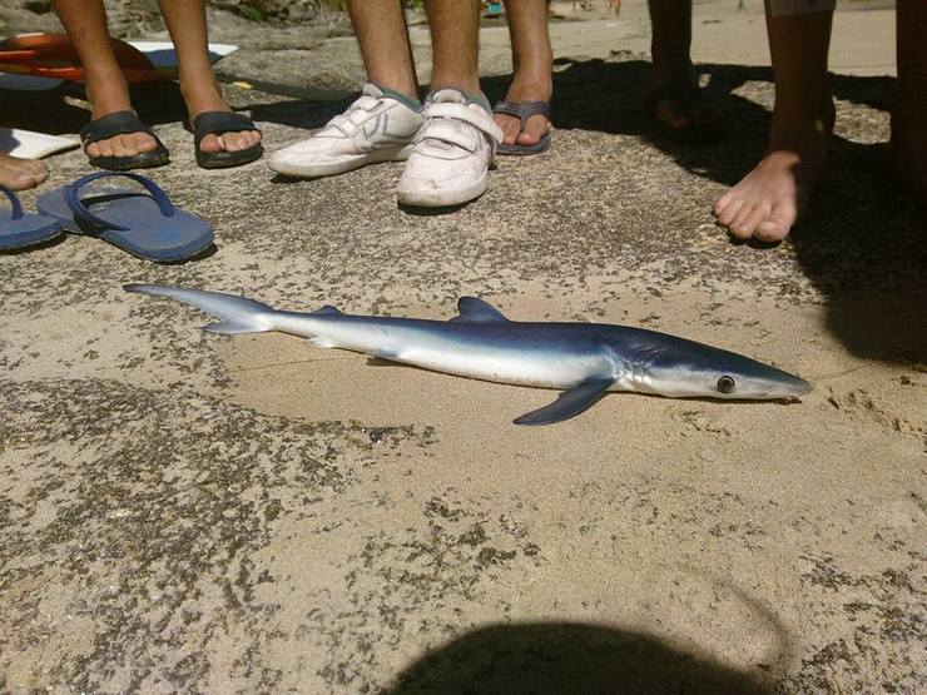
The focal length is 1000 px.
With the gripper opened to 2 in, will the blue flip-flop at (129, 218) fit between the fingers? no
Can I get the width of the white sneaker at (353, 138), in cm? about 8.8 cm
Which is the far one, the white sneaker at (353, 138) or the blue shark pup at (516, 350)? the white sneaker
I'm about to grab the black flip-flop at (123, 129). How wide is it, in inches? about 4.4 in
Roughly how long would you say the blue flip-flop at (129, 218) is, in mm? about 256 mm
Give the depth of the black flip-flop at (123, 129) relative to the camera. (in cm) about 174.6 cm
